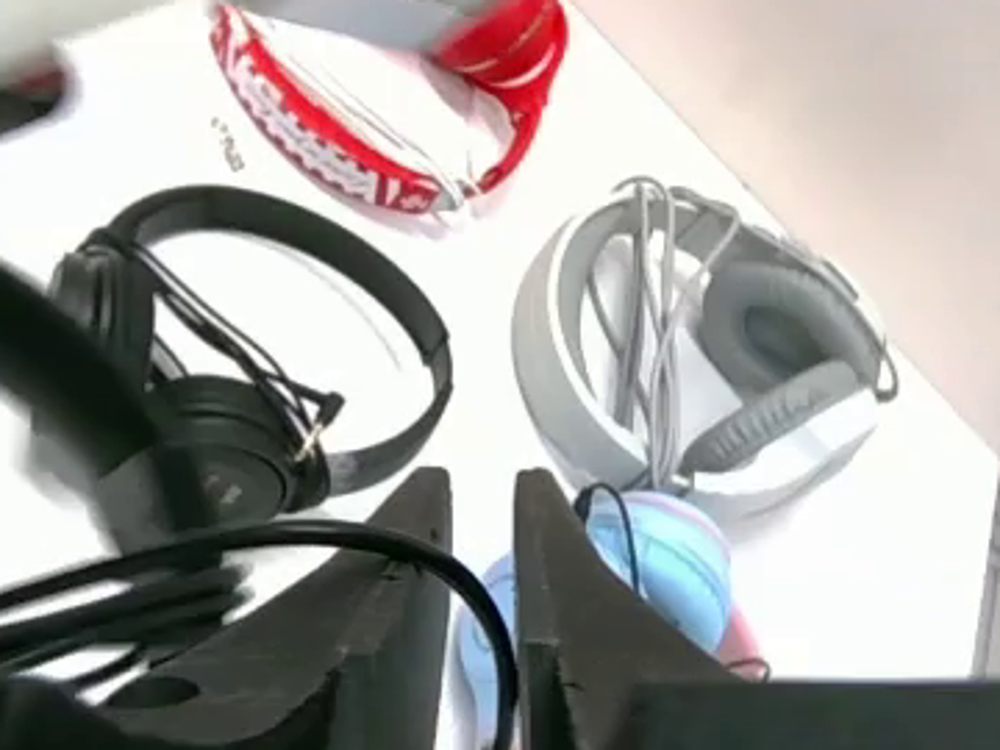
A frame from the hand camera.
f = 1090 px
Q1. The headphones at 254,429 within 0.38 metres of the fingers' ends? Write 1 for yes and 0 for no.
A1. 1

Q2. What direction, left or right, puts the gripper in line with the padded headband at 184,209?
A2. left

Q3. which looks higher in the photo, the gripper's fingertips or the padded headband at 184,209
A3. the padded headband at 184,209

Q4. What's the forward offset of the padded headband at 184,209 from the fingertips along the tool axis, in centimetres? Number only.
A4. 27.3

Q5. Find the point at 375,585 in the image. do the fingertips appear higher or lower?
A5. higher

